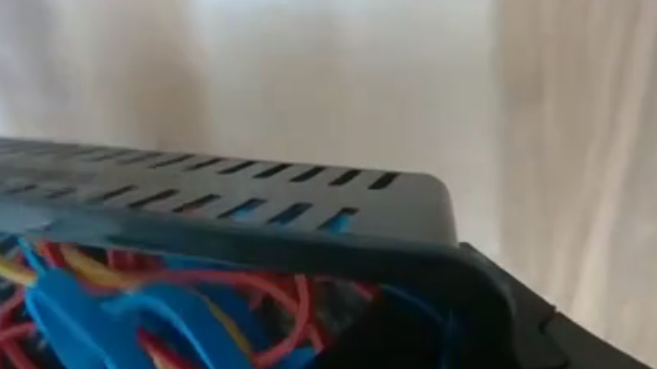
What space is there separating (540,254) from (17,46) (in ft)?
0.58

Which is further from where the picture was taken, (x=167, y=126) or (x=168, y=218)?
(x=167, y=126)

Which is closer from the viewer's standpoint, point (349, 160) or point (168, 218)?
point (168, 218)

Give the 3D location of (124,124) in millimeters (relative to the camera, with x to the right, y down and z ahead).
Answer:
(-65, -19, 180)

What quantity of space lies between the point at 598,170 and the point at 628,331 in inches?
2.46

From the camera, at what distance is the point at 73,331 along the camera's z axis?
0.15m

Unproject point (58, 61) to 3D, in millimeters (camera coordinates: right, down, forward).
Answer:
(-83, -38, 175)

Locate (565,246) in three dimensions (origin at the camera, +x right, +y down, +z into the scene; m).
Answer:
(0.076, 0.020, 0.163)

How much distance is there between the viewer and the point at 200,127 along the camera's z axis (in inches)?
6.82

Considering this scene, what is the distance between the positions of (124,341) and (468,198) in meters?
0.10

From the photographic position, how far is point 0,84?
0.18 meters

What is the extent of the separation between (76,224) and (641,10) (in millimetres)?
138

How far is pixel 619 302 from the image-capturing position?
167 mm

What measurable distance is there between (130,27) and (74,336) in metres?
0.09

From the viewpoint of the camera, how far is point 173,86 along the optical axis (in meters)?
0.17

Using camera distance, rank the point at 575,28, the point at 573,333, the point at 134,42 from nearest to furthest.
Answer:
the point at 573,333 < the point at 575,28 < the point at 134,42

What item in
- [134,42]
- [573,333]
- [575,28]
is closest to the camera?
[573,333]

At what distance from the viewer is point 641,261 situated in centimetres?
15.9

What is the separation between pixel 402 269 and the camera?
0.241 ft

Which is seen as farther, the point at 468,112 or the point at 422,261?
the point at 468,112

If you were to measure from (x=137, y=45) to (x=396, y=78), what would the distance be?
7.8 cm

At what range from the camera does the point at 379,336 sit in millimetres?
67

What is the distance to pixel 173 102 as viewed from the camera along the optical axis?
0.17m
